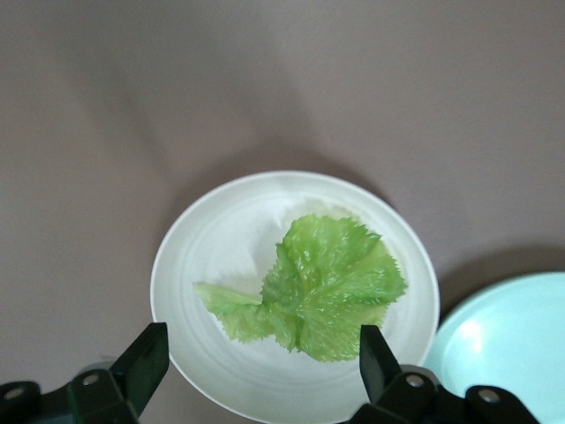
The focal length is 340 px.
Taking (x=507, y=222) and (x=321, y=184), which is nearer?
(x=321, y=184)

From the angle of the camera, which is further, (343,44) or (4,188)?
(4,188)

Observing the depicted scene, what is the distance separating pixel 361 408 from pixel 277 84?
22.1 cm

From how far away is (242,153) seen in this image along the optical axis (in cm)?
26.7

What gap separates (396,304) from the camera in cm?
27.5

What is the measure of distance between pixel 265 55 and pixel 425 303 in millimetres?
219

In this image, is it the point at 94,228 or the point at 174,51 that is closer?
the point at 174,51

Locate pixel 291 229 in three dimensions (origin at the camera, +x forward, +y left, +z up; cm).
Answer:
(26.4, -0.5, -1.0)

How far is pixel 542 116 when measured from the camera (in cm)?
24.2

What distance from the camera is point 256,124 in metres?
0.260

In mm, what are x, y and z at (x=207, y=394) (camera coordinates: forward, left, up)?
(294, 68, -154)

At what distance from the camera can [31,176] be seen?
28.7 cm

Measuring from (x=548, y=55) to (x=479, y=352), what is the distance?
0.231m

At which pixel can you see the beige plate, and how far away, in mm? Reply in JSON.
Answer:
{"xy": [199, 256], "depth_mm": 282}

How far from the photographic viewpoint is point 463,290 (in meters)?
0.282

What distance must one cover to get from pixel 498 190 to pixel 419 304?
0.105 meters

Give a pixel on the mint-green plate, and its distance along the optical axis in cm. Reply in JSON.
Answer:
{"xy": [512, 336], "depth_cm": 27.9}

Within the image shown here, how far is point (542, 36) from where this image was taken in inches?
9.00

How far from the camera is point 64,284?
0.314 meters

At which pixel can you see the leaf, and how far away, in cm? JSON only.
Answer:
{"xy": [312, 287], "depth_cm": 27.4}
